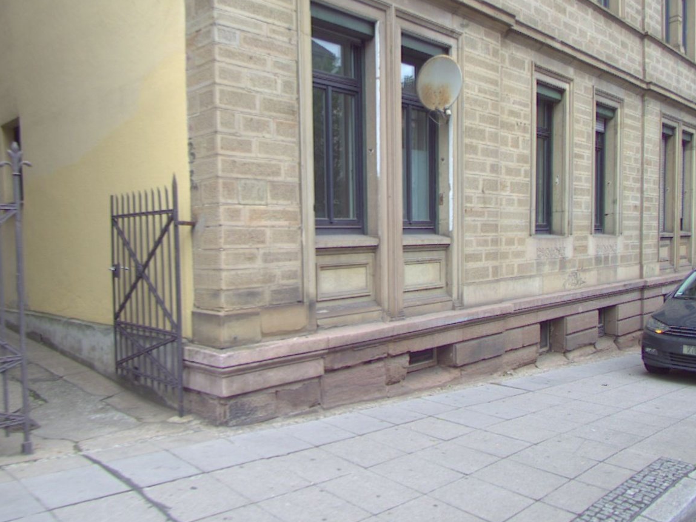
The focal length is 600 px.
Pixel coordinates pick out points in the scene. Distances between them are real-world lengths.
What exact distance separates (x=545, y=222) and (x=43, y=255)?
24.3ft

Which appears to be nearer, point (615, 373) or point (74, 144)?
point (74, 144)

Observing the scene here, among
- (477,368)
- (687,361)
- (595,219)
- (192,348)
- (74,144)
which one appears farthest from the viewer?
(595,219)

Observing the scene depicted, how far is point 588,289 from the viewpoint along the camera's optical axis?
9.99 metres

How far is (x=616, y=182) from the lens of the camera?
11.4 metres

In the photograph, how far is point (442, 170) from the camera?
741 centimetres

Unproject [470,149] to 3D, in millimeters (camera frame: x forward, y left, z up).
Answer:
(7513, -1452, 1295)

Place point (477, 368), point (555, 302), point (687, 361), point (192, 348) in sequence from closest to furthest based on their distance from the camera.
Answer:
point (192, 348), point (477, 368), point (687, 361), point (555, 302)

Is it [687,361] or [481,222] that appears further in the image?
[687,361]

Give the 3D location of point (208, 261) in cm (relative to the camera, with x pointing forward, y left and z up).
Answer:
(496, 118, -1)

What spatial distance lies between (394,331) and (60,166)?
14.5ft

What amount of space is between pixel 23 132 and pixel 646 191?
10.9 metres

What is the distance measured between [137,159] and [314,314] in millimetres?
2244

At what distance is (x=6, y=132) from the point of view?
8.48 metres

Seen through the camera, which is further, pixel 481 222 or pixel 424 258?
pixel 481 222

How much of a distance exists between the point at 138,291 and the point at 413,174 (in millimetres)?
3378

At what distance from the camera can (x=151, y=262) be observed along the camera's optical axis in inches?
220

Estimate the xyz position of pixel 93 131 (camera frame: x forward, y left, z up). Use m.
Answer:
(6.34, 2.77, 1.37)

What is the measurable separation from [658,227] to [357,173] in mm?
8559

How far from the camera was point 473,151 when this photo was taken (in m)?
7.57

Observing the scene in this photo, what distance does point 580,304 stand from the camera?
9975 mm

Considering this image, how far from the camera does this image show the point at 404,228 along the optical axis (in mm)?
6612

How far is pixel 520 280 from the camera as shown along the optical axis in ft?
28.1
